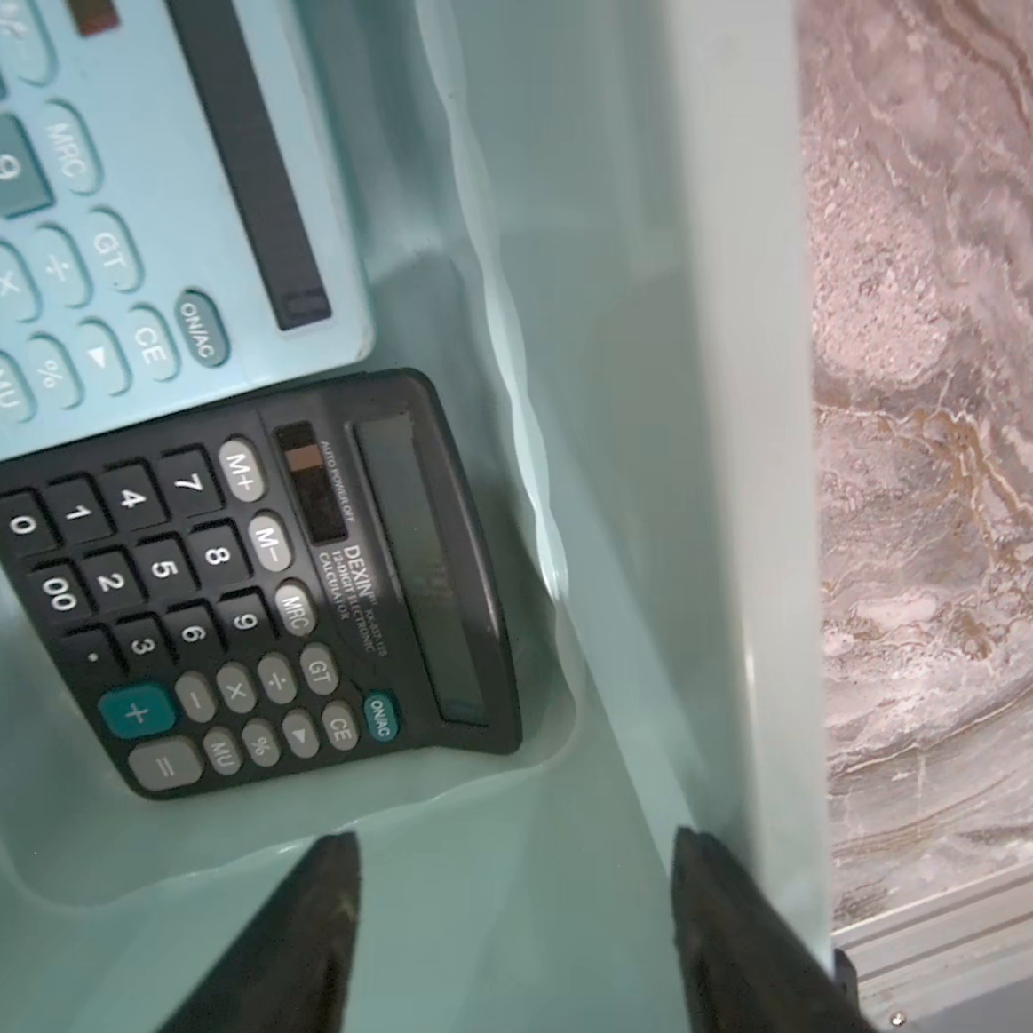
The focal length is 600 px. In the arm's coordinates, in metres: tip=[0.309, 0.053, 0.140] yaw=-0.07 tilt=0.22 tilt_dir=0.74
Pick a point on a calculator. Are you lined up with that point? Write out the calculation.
Calculator: at (36, 190)
Spot straight below the gripper: (481, 617)
Gap right in the image ~ -0.102 m
Gap up in the image ~ 0.104 m
Image right, in the arm's axes = (cos(yaw), sin(yaw)) = (cos(-0.07), sin(-0.07)) = (0.998, -0.070)
Image up, in the arm's axes = (-sin(yaw), cos(yaw)) = (0.070, 0.998)
Move = gap right * image right + gap up * image up = -0.102 * (0.998, -0.070) + 0.104 * (0.070, 0.998) = (-0.095, 0.111) m
Target = tip + move = (0.309, 0.053) + (-0.095, 0.111) = (0.214, 0.164) m
Length of the move = sqrt((-0.095)**2 + 0.111**2) = 0.146 m
Lined up (within 0.02 m)? 0.146 >= 0.02, so no
